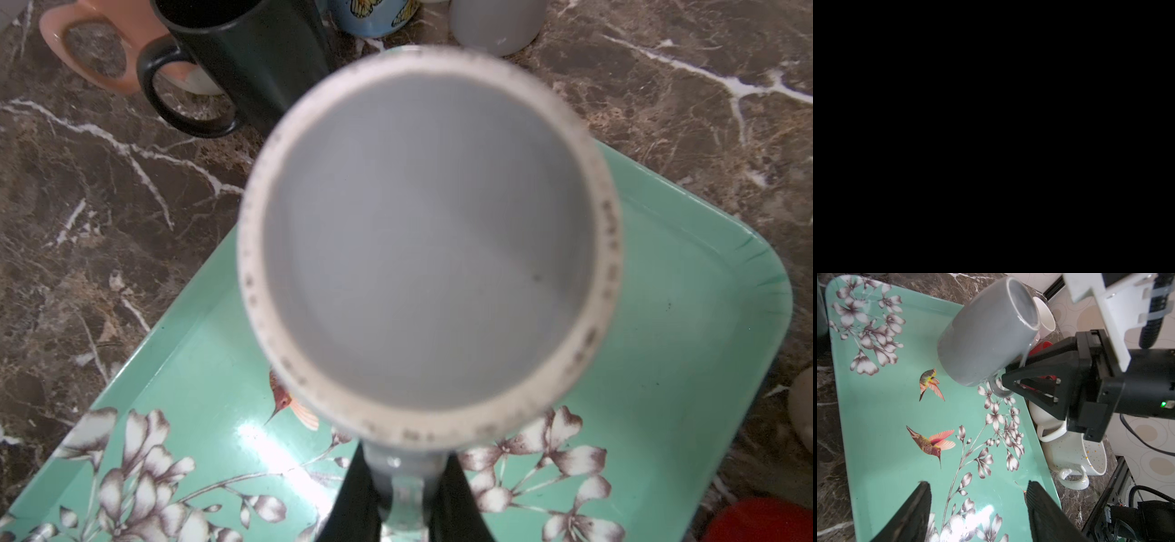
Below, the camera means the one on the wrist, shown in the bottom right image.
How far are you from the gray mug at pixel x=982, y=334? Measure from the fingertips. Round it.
Distance is 0.13 m.
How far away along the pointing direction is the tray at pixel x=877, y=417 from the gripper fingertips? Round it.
Roughly 0.10 m.
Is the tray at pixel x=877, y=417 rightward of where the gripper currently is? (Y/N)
N
